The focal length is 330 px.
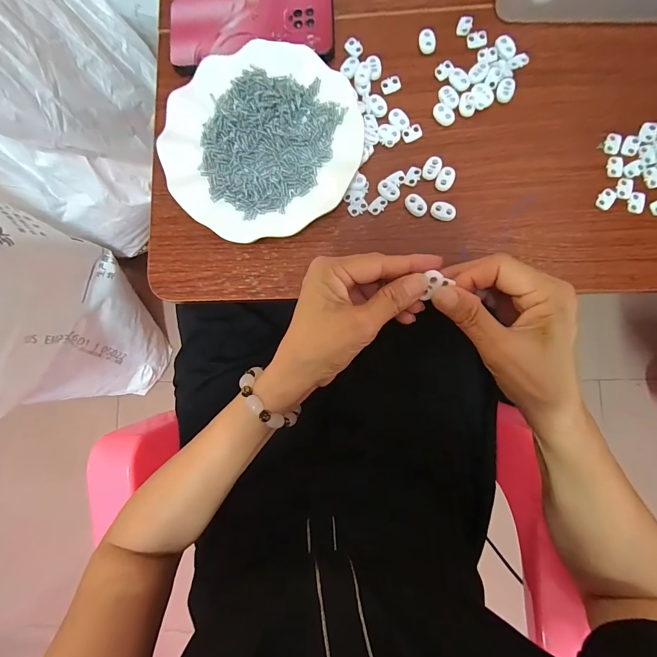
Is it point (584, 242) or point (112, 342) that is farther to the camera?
point (112, 342)

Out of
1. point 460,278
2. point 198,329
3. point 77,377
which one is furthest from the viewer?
point 77,377

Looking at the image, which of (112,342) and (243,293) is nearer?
(243,293)

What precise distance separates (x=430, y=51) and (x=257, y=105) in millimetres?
179

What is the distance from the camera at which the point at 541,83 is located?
12.35 inches

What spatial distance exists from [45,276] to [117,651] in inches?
21.69

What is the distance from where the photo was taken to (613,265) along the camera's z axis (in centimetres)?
29.6

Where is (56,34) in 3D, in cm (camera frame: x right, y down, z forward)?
(-37.9, -40.9, 45.6)

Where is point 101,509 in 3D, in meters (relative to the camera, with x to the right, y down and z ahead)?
(-0.241, 0.193, 0.348)

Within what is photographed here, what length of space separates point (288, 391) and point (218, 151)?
0.245m

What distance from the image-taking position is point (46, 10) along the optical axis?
17.68 inches

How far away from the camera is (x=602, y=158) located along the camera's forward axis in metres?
0.302

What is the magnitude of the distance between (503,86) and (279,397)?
1.152 feet

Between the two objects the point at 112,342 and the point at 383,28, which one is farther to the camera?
the point at 112,342

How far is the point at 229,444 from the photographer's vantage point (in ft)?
0.799

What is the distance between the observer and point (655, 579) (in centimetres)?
24.9

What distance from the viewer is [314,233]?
0.315m

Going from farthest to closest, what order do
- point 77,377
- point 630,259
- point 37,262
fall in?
point 77,377 → point 37,262 → point 630,259

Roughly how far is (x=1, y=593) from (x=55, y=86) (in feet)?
5.590

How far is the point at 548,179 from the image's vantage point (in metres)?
0.304

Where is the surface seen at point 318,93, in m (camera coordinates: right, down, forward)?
(-0.009, -0.223, 0.311)

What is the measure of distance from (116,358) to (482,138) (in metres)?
0.758

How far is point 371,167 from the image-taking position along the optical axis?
1.030ft
